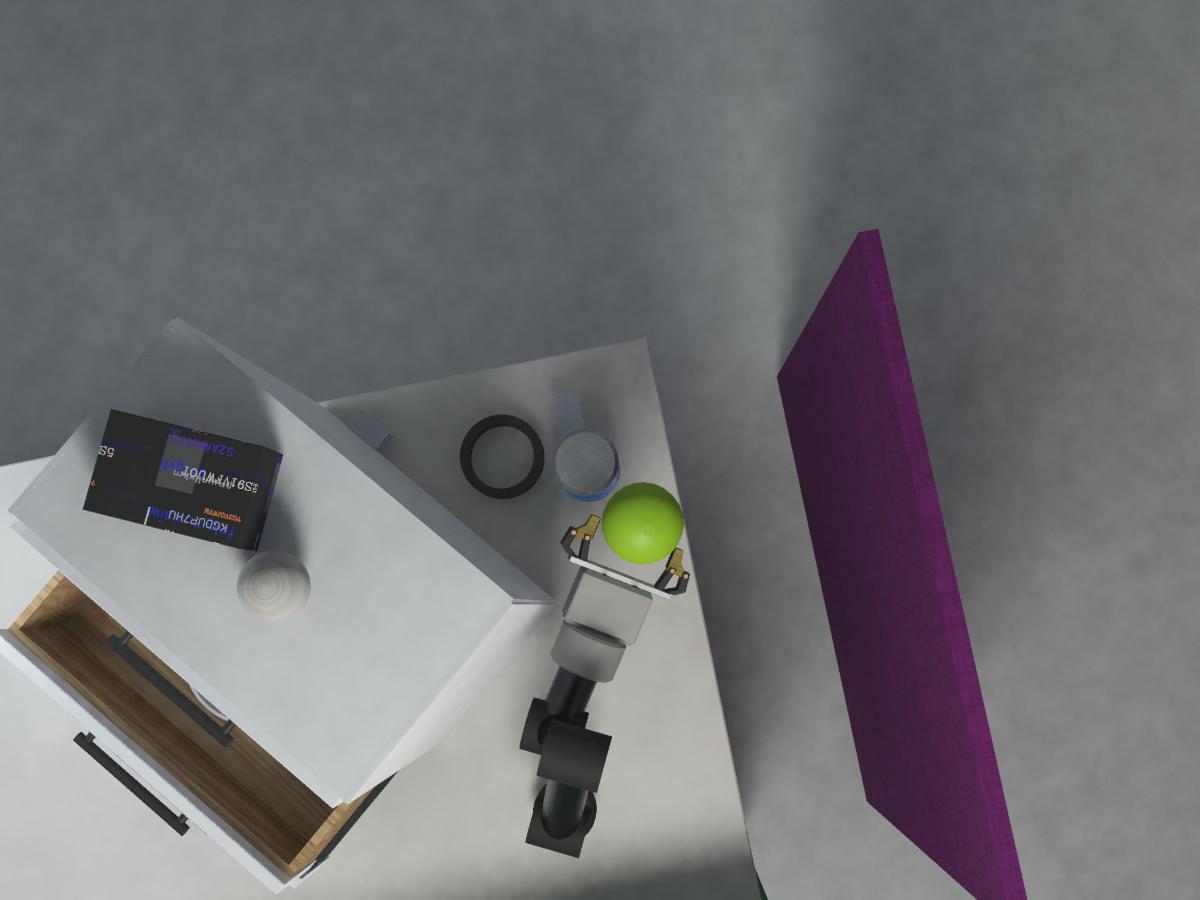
depth at the can at pixel (x=586, y=465)	1.66 meters.
the box at pixel (x=183, y=480)-pixel (x=515, y=423) closer to camera	The box at pixel (x=183, y=480).
measured depth of the ball at pixel (x=273, y=586)	1.14 meters.
point-to-point distance the box at pixel (x=183, y=480)–pixel (x=79, y=519)	0.12 meters.
pixel (x=584, y=667) depth value	1.50 meters.
pixel (x=637, y=289) depth from viewpoint	2.46 meters.
more distant: pixel (x=113, y=366) or pixel (x=325, y=441)	Pixel (x=113, y=366).
